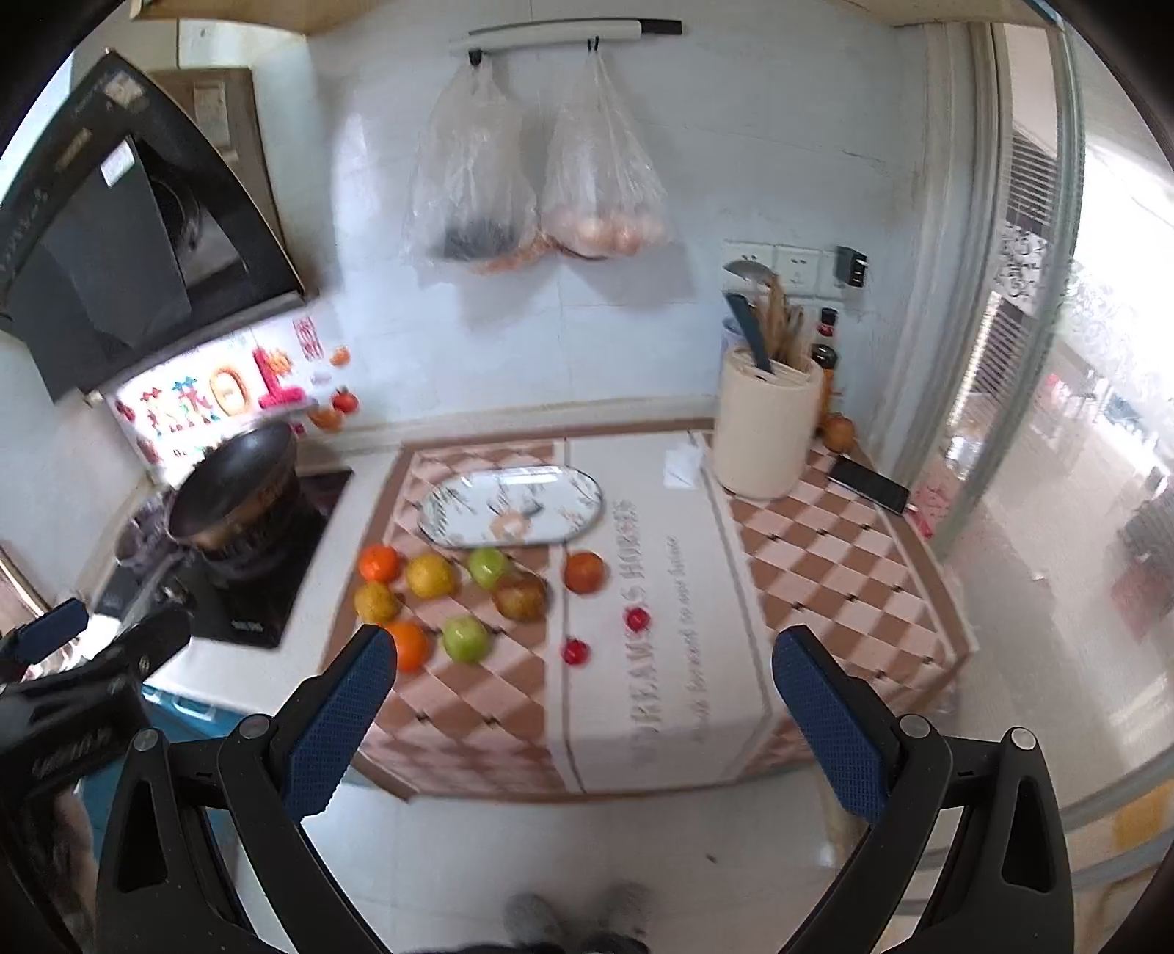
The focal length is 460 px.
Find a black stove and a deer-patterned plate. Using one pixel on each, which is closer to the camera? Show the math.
Black stove: pixel (230, 610), depth ~ 56.8 cm
Deer-patterned plate: pixel (515, 505), depth ~ 69.8 cm
Depths: 56.8 < 69.8
Closer: black stove
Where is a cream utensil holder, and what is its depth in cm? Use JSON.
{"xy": [764, 428], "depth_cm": 59.2}
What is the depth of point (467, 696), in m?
0.48
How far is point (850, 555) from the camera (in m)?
0.58
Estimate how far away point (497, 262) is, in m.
0.58
